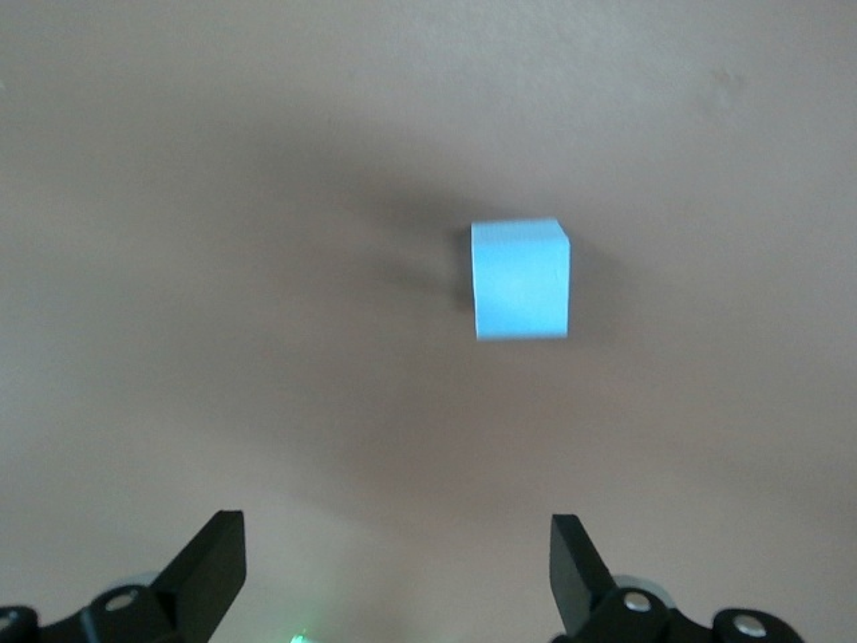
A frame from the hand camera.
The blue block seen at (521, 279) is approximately 5.9 centimeters in width.
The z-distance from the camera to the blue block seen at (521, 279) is 31.7 centimeters.
